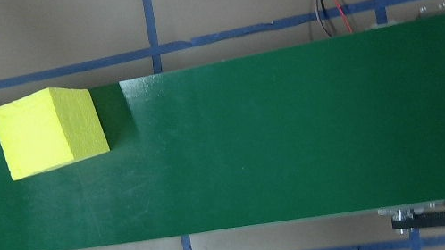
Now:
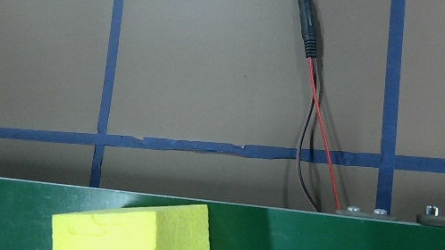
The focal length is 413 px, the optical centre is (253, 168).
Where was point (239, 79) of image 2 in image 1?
out of view
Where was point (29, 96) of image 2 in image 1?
[81, 35]
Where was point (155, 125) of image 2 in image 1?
[197, 26]
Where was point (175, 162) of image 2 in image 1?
[222, 49]
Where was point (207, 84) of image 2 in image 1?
out of view
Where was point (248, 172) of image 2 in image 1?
[281, 40]
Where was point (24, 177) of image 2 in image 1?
hidden
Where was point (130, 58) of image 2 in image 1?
out of view
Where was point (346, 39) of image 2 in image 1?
out of view
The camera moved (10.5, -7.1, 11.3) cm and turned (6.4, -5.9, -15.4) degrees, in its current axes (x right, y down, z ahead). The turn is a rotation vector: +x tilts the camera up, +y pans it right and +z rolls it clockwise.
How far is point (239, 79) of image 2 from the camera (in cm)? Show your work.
In image 1: out of view, so can't triangulate
Depth ≈ 33.3 cm
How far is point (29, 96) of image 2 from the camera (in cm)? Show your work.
In image 1: (81, 35)
Lens distortion: small
Corrected for the turn = (81, 35) rotated by (-6.4, 5.9, 15.4) degrees = (166, 55)
Shift in x = 166 − 29 = 137 px
Pixels from centre = 166 − 253 = -87 px
Depth = (focal length × move right − pixels from centre × move ahead) / shift = (413 × 10.5 − (-87) × 11.3) / 137 = (4336.5 − (-983.1)) / 137 = 5319.6 / 137 = 38.8 cm
